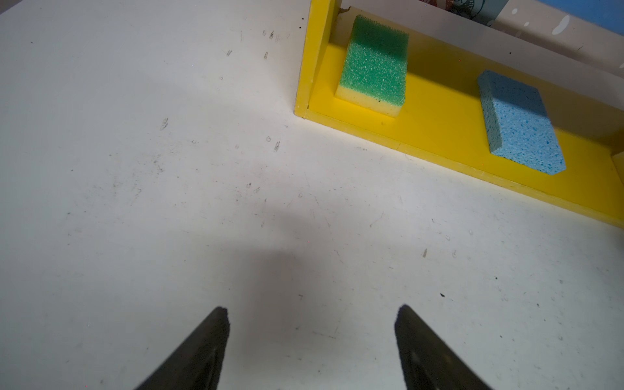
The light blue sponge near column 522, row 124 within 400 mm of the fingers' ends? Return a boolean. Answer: true
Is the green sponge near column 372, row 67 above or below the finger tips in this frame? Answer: above
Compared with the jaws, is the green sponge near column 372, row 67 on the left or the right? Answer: right
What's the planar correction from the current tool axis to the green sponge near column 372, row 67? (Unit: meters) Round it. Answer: right by 0.06 m, up by 0.09 m
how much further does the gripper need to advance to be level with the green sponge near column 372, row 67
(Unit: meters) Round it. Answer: 0.19 m
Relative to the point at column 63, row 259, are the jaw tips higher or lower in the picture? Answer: lower
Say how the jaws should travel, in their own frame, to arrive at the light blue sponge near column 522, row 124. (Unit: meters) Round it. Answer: right by 0.24 m, up by 0.04 m, forward by 0.19 m
